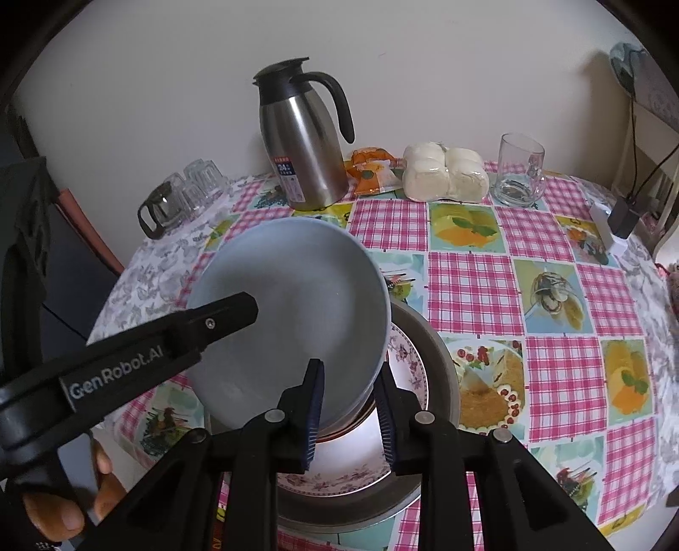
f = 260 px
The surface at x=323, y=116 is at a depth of 347mm.
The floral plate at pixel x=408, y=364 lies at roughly 223mm from the camera.
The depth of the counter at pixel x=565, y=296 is 260mm.
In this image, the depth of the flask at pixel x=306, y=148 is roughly 365mm.
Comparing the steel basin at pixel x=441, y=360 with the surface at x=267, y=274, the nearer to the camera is the surface at x=267, y=274.
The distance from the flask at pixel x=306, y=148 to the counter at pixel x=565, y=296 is 445mm.
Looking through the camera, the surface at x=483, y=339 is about 264mm away.
